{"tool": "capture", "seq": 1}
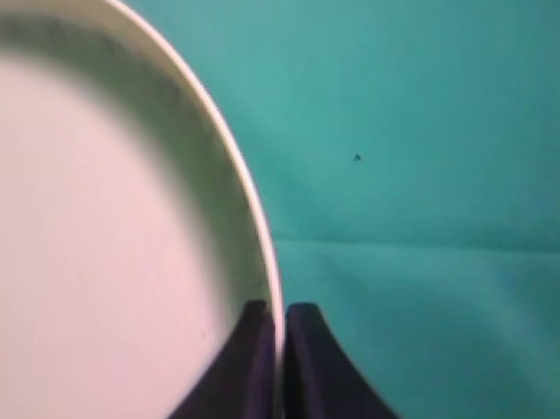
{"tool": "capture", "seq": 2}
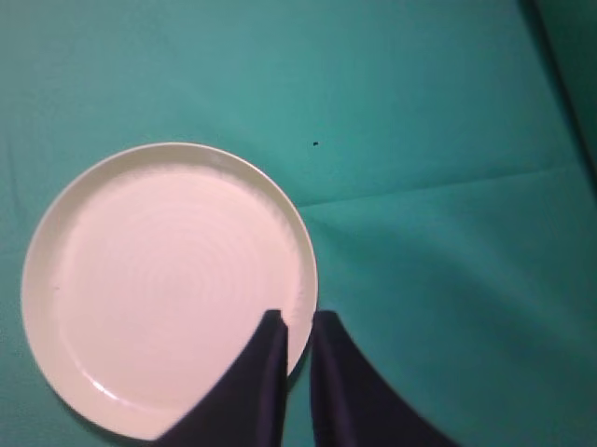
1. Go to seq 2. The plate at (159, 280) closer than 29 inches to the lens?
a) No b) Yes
b
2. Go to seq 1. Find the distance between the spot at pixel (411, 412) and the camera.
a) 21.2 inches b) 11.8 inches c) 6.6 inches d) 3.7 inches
b
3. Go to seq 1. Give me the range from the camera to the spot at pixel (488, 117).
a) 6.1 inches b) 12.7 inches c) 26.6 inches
b
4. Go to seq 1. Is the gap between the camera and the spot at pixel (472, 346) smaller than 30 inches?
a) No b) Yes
b
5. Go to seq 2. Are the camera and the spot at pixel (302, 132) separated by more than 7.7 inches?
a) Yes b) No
a
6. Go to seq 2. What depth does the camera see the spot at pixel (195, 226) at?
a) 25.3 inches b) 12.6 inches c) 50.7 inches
b
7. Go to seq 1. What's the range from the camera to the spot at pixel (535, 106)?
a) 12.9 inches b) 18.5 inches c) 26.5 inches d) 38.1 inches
a
